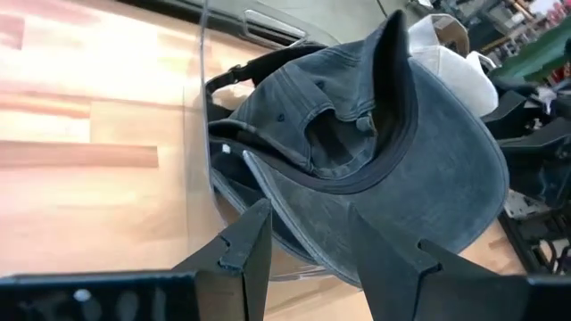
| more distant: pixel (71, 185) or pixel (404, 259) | Pixel (71, 185) |
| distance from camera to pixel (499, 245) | 51.8 cm |
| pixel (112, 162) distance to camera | 22.8 cm |
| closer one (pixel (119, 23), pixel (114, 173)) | Pixel (114, 173) |
